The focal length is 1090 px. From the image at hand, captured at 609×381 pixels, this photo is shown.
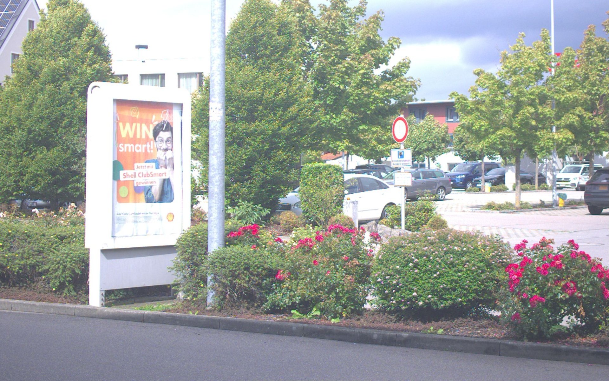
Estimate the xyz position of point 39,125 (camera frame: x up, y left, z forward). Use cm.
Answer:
(177, 774, 3199)

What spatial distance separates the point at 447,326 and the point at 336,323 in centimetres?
109

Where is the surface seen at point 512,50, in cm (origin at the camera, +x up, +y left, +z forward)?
(482, -749, 3870)

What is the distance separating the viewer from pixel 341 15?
30509 mm

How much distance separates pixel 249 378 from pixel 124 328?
126 inches

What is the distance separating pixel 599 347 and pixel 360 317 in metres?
2.43

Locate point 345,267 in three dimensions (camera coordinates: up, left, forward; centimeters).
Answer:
(-81, -44, 1100)

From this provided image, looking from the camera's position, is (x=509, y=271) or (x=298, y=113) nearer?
(x=509, y=271)

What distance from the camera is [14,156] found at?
33046 millimetres

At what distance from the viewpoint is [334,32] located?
101 ft

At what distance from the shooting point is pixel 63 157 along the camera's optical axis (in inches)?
1260

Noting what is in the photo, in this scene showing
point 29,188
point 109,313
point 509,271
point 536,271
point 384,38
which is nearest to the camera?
point 536,271

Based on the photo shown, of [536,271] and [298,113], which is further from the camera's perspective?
[298,113]

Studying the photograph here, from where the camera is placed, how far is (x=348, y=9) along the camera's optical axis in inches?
1297

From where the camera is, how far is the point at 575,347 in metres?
9.30

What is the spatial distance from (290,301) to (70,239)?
13.6ft

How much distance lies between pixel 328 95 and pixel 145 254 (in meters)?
17.2

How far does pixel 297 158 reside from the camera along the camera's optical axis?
88.0 ft

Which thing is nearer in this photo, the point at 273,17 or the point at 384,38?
the point at 273,17

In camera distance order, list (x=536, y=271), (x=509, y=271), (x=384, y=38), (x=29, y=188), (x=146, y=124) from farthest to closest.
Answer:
(x=29, y=188)
(x=384, y=38)
(x=146, y=124)
(x=509, y=271)
(x=536, y=271)

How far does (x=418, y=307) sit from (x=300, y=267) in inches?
71.4

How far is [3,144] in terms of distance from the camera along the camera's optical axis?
110 feet

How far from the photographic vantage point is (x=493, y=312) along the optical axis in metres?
10.9
